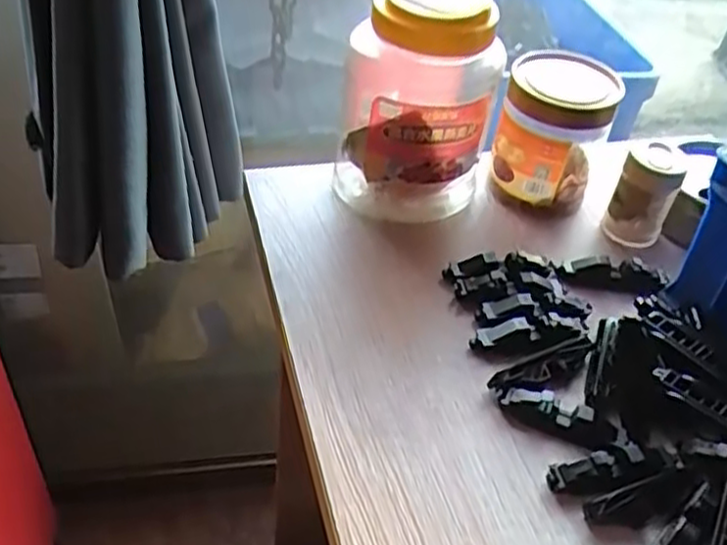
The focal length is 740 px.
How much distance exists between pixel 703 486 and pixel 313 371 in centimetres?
23.7

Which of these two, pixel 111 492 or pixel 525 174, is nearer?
pixel 525 174

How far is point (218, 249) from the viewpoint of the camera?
47.68 inches

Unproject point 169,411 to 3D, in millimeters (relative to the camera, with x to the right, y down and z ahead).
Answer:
(-393, 280, 1499)

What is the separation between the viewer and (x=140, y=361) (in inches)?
54.13

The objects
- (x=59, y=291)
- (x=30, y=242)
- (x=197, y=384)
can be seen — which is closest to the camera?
(x=30, y=242)

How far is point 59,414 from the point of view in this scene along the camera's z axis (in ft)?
4.724

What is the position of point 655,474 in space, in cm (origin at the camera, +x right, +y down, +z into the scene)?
(16.5, 11.4, 41.8)

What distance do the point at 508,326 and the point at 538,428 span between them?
0.246 feet

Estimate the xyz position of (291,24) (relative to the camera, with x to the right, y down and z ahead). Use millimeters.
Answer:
(-109, -373, 1119)

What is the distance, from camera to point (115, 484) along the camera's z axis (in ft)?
3.901

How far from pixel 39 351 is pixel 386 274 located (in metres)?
0.918

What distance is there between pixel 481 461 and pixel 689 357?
0.494 ft

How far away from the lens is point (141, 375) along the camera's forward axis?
139.2 cm

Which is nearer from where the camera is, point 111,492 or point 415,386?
point 415,386

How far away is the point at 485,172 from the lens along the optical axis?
0.636 metres

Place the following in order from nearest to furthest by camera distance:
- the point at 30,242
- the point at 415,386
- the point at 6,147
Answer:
the point at 415,386 < the point at 6,147 < the point at 30,242

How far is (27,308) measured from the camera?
44.87 inches

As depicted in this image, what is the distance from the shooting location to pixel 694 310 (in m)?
0.505

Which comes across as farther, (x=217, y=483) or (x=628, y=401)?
(x=217, y=483)

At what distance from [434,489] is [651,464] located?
0.125 metres

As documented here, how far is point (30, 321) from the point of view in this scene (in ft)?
3.885

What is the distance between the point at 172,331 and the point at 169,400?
15.4 centimetres
